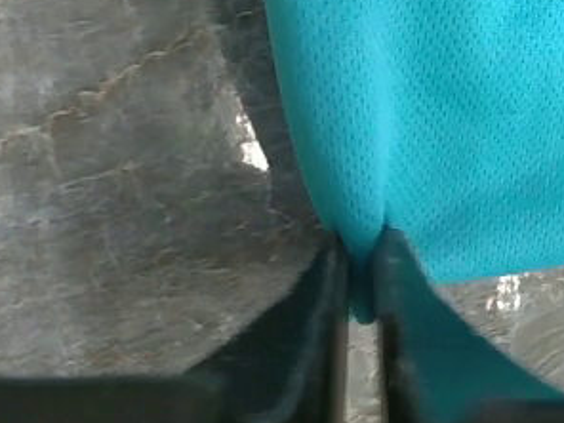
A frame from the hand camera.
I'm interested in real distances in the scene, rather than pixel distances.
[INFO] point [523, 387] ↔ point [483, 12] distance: 89 mm
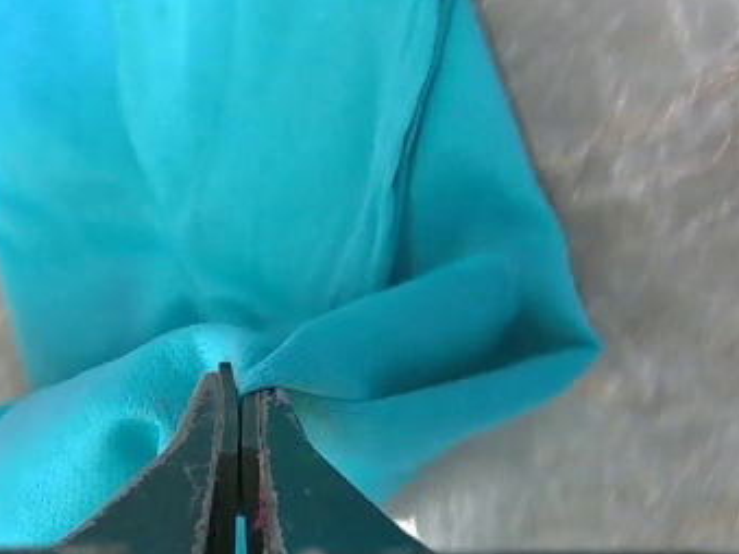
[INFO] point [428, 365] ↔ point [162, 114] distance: 145 mm
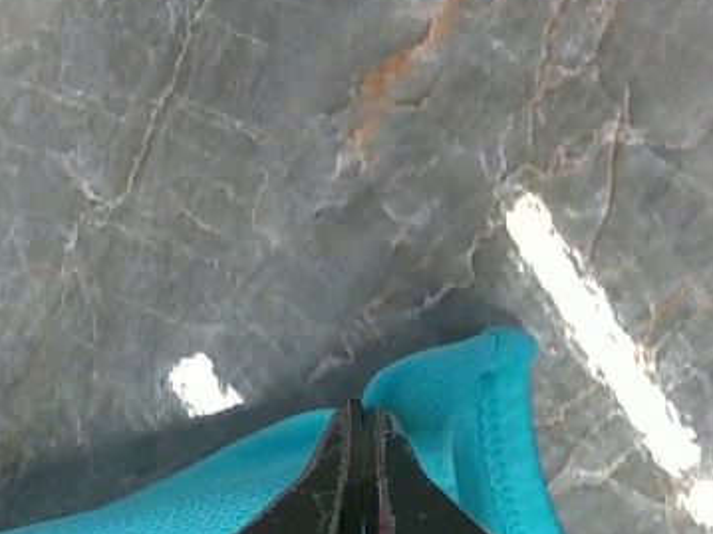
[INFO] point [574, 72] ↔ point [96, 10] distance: 110 mm
